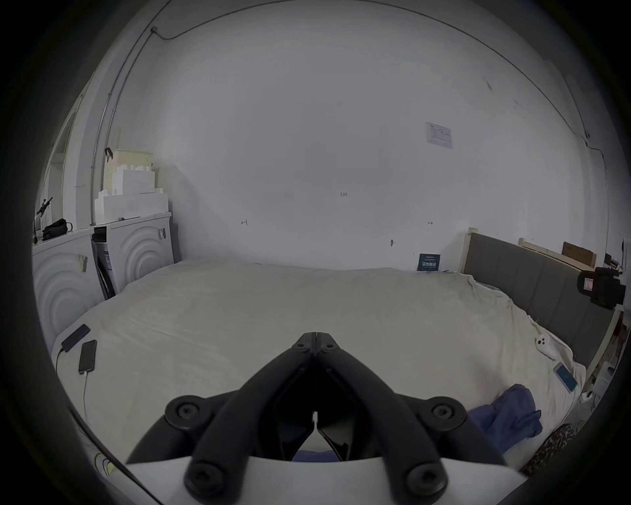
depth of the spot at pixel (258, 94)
It's roughly 37.2in from the lens.
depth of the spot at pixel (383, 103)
It's roughly 36.1in from the lens.
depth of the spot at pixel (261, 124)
It's roughly 39.7in from the lens.
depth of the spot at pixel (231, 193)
It's roughly 44.9in from the lens.
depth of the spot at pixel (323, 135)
It's roughly 39.9in from the lens.
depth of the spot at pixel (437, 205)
It's roughly 41.9in from the lens.
